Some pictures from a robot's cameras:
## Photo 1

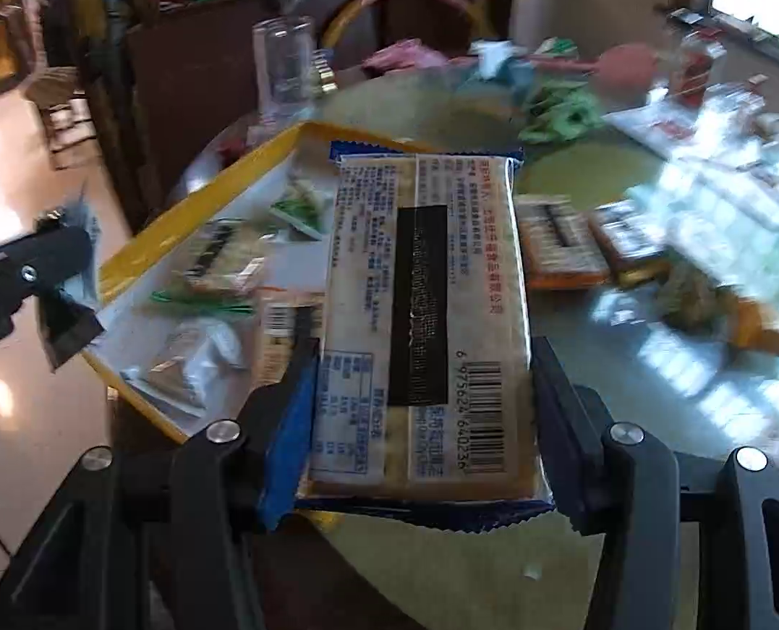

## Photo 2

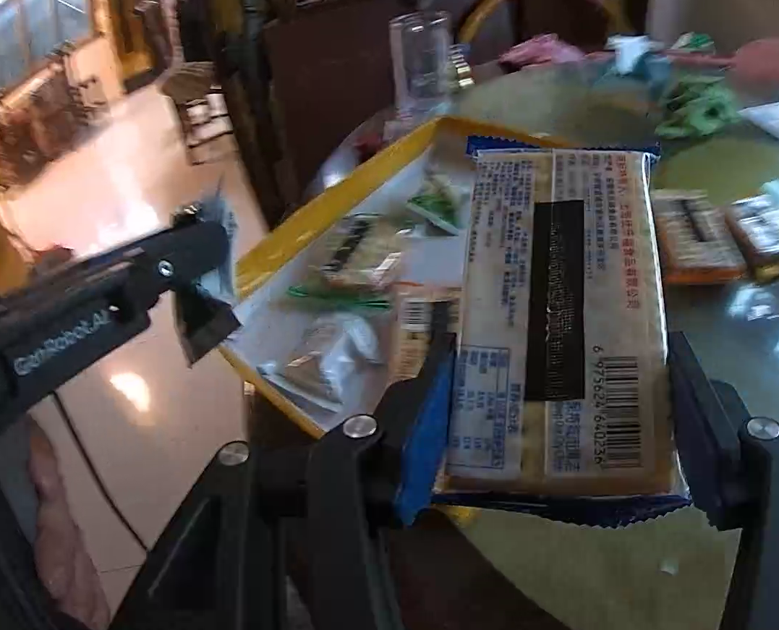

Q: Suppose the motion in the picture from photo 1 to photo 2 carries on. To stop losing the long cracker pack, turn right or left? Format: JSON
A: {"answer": "right"}
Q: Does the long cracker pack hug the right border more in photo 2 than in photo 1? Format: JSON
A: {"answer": "yes"}
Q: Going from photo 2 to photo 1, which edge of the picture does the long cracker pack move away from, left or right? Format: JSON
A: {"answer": "right"}
